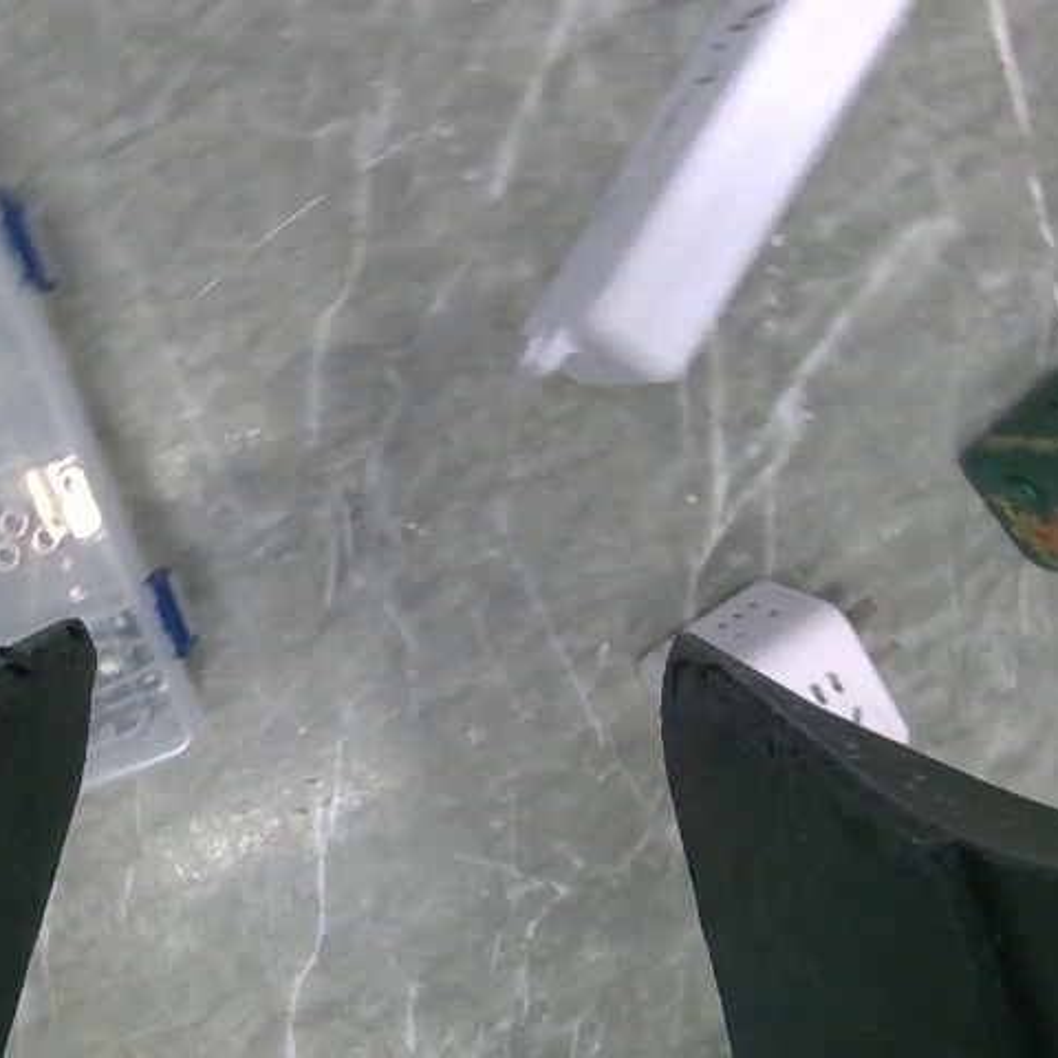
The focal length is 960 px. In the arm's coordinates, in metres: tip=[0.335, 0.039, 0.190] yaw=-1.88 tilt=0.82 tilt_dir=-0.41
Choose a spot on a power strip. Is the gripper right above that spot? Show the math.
Power strip: pixel (719, 159)
Where the gripper would land: (342, 547)
Error right in the picture ≈ 0.096 m
Error up in the picture ≈ 0.110 m
Picture right, in the arm's axes = (cos(yaw), sin(yaw)) = (cos(-1.88), sin(-1.88)) = (-0.304, -0.953)
Picture up, in the arm's axes = (-sin(yaw), cos(yaw)) = (0.953, -0.304)
Move = error right × picture right + error up × picture up = 0.096 × (-0.304, -0.953) + 0.110 × (0.953, -0.304) = (0.076, -0.125) m
Goal = tip + move = (0.335, 0.039) + (0.076, -0.125) = (0.411, -0.086) m
Length of the move = √(0.076² + (-0.125)²) = 0.146 m
Lined up (within 0.02 m)? 0.146 ≥ 0.02, so no
